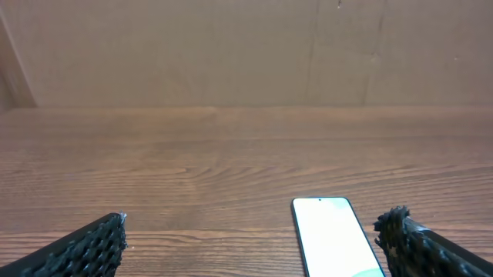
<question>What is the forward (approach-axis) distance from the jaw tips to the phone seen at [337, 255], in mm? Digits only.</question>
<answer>109</answer>
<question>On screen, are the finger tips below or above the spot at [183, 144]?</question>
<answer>below</answer>
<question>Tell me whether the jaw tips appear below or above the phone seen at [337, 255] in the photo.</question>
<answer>above</answer>
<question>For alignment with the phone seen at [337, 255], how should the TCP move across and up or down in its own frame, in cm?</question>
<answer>right by 9.5, then down by 15.1</answer>
